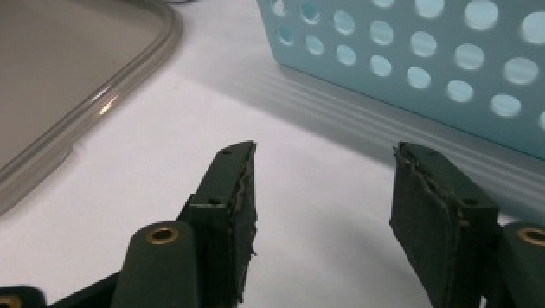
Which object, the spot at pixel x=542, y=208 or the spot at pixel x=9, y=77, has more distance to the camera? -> Checking the spot at pixel x=542, y=208 against the spot at pixel x=9, y=77, the farther from the camera turns out to be the spot at pixel x=9, y=77.
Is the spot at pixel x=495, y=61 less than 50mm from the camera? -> No.
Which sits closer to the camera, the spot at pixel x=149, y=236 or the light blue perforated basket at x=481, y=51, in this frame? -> Of the light blue perforated basket at x=481, y=51 and the spot at pixel x=149, y=236, the one nearer the lens is the spot at pixel x=149, y=236.
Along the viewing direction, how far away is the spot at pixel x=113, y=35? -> The distance between the lens and the spot at pixel x=113, y=35 is 223mm.
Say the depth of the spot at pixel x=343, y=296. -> From where the picture was taken, the spot at pixel x=343, y=296 is about 115mm away.
